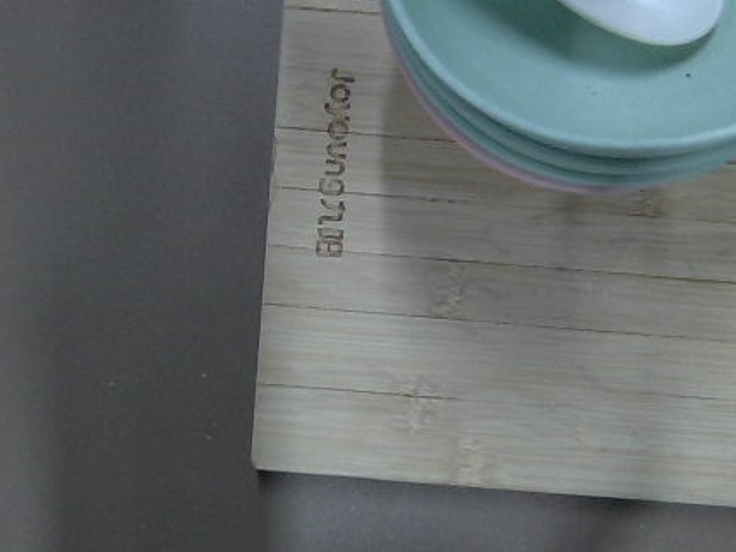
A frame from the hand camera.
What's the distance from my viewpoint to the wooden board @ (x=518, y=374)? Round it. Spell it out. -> twelve inches
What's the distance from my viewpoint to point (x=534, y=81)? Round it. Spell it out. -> nine inches
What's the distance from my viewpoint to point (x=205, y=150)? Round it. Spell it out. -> twelve inches
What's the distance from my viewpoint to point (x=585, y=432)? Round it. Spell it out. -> twelve inches
